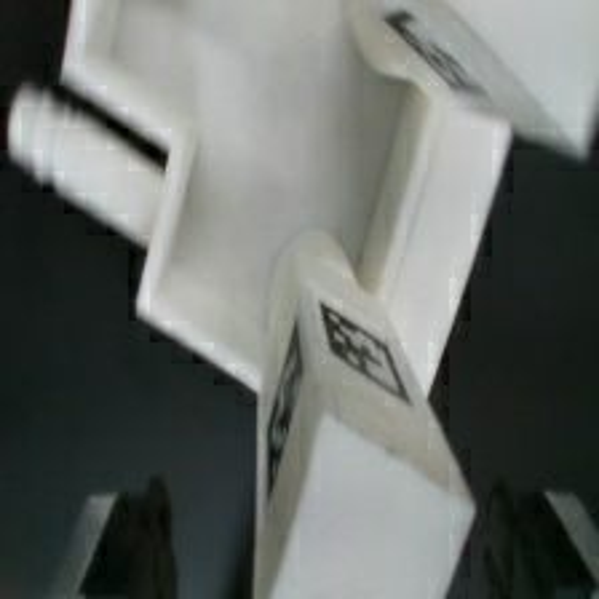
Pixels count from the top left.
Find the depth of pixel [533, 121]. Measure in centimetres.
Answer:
I'd estimate 7.2 centimetres.
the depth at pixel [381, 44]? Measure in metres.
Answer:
It's about 0.127 metres away.
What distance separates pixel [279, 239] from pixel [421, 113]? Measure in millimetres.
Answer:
approx 55 millimetres
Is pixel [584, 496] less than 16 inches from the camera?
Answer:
Yes.
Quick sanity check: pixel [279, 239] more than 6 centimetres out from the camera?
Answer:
Yes.
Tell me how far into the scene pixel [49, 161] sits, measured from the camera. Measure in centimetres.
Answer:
12.8 centimetres or so.
